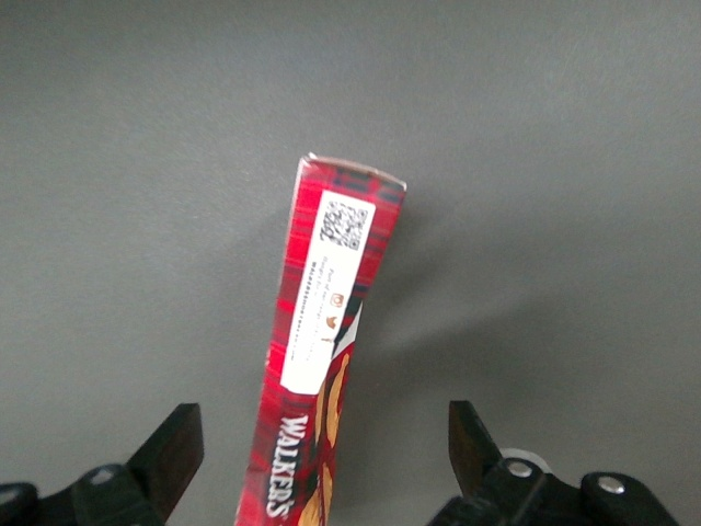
Which is at less depth: the spot at column 95, row 272 or the spot at column 359, row 243? -> The spot at column 359, row 243
distance from camera to the spot at column 578, row 91 (centimetres)? -> 25.1 cm
How far does the camera sit from the spot at column 302, row 52 (centimetres)? -> 24.6 cm
The spot at column 25, row 468 — depth (centimetres)? -> 27.0 cm
Is the spot at column 214, row 39 nearer than 10 cm to the camera or not? True or false? -> False
Compute the depth of the spot at column 69, row 416 in camera coordinates. Give it in centimetres. -> 26.7 cm
